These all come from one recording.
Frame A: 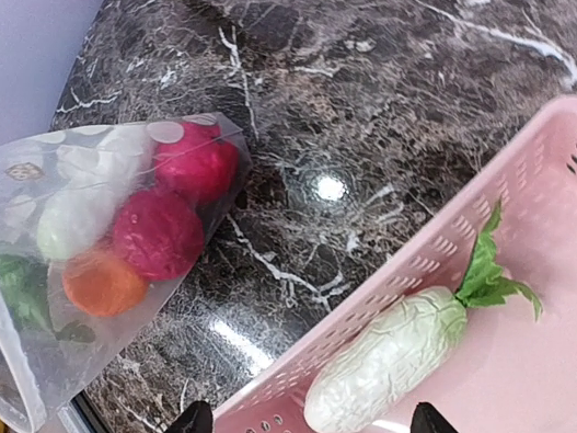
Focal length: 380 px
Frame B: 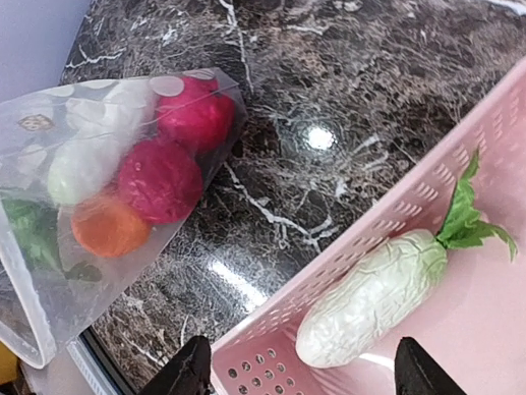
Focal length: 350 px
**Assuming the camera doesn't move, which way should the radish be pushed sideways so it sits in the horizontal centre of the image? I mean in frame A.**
left

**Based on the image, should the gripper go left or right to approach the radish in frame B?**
right

